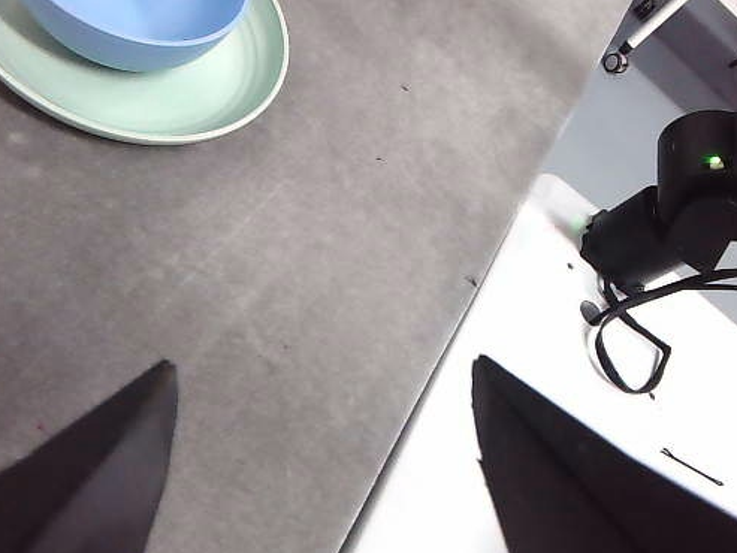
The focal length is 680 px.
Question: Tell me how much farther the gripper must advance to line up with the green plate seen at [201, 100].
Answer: 31.2 centimeters

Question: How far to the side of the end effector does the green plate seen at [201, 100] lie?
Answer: left 7.9 centimeters

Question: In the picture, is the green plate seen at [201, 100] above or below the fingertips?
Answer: above

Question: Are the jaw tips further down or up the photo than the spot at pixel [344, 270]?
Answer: down

